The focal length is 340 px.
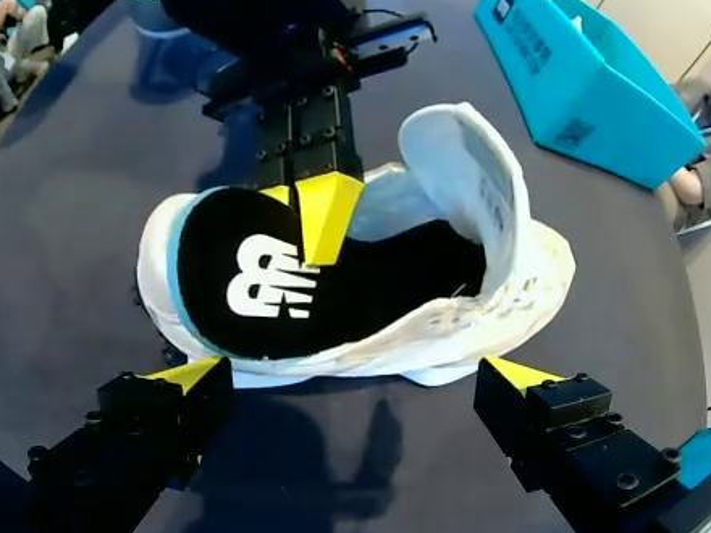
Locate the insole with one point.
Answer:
[254, 285]

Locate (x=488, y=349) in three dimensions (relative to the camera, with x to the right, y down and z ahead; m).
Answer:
(0.081, 0.052, 0.193)

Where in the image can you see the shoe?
(503, 267)

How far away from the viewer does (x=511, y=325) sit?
0.630 feet

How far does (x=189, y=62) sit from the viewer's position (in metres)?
0.292

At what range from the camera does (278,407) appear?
0.197 metres

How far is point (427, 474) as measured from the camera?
0.197 m

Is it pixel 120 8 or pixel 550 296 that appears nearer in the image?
pixel 550 296

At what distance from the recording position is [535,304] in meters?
0.196

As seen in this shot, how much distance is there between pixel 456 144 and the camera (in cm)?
11.6

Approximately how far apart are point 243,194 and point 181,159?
17.5cm

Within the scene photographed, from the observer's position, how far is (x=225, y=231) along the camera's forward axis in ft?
0.382

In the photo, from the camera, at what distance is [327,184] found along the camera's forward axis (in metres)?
0.132

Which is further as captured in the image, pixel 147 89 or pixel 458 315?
pixel 147 89

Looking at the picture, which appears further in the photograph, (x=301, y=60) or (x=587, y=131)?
(x=587, y=131)

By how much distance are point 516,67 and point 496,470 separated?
18.74 inches

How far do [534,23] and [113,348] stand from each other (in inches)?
22.52

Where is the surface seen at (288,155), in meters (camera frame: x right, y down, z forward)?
(-0.030, -0.049, 0.146)

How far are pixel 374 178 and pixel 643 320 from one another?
14.80 inches
